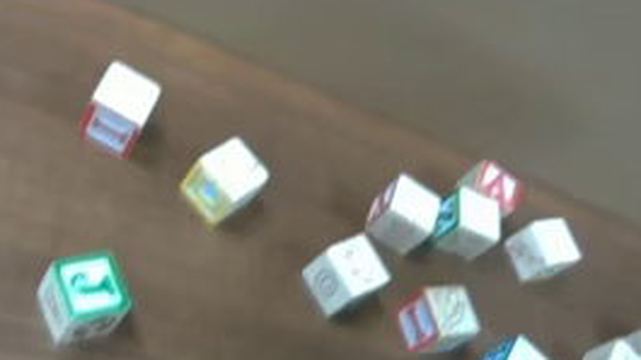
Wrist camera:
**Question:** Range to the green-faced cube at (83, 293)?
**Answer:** It's about 13.7 in away.

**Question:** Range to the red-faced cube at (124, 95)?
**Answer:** It's about 16.1 in away.

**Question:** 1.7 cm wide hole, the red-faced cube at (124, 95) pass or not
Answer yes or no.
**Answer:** No.

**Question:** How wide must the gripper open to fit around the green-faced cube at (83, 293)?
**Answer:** 1.5 in, roughly.

